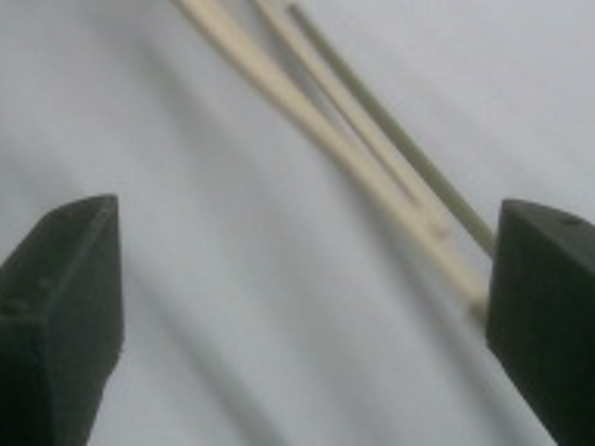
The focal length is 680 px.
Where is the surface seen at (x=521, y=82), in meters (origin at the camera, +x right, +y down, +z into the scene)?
(0.097, -0.062, 0.302)

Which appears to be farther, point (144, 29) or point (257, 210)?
point (144, 29)

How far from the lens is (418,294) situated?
250mm

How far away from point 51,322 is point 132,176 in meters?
0.201

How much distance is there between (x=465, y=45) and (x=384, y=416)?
0.566ft

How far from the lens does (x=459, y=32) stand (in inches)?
12.35

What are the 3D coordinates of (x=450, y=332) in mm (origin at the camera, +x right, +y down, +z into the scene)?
(53, 38, 244)

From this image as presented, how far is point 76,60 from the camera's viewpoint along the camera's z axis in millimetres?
291

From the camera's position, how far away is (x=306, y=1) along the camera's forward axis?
0.318 m

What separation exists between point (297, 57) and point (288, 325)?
125mm

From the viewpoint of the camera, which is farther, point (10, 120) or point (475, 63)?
point (475, 63)

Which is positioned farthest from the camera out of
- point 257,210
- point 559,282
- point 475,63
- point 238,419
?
point 475,63

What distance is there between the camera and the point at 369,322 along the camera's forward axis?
243 millimetres

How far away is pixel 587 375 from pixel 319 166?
0.646 feet

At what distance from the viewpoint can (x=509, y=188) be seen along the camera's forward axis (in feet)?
0.903

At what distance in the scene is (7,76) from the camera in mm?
284

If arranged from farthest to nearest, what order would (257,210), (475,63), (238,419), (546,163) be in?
1. (475,63)
2. (546,163)
3. (257,210)
4. (238,419)

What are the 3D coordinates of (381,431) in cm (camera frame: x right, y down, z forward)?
(2.7, 6.8, 22.6)

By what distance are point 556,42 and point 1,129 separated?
24.8cm

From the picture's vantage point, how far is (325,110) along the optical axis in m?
0.287

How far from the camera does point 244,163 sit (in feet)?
0.889

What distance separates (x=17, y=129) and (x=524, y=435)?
0.222 meters

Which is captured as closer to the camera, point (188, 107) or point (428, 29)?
point (188, 107)
